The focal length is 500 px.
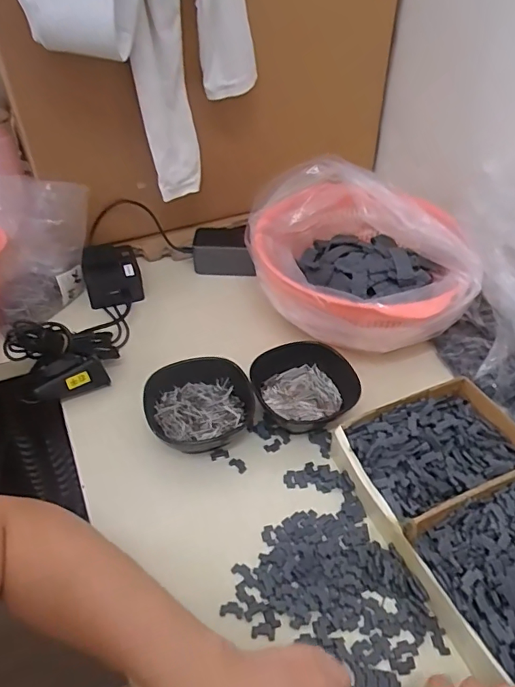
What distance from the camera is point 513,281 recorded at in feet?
1.585

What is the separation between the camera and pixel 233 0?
56.2 centimetres

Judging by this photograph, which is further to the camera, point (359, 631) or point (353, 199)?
point (353, 199)

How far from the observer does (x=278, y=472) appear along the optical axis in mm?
490

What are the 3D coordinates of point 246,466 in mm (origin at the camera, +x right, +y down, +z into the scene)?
(-11, 123, 497)

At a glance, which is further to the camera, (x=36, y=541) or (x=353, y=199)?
(x=353, y=199)

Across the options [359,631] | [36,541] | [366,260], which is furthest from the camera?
[366,260]

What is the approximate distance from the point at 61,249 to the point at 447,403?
0.494m

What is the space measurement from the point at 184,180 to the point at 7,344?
0.299 meters

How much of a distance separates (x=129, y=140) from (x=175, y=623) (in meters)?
0.542

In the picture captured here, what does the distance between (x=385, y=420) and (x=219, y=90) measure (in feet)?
1.428

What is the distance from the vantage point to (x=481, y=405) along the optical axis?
0.515 metres

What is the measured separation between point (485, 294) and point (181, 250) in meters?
0.414

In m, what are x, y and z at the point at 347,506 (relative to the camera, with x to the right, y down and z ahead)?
(0.084, 0.152, 0.465)

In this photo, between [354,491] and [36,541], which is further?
[354,491]

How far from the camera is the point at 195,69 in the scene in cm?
59.7

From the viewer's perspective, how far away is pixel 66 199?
2.005ft

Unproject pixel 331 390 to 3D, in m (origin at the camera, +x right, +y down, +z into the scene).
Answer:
(0.081, 0.052, 0.545)

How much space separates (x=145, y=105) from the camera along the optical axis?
578mm

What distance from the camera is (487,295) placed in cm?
53.9

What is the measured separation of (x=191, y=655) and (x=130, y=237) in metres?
0.560

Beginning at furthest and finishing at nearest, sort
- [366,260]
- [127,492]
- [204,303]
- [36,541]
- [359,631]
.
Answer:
1. [204,303]
2. [366,260]
3. [127,492]
4. [359,631]
5. [36,541]

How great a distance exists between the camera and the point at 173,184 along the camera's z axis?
0.646 m
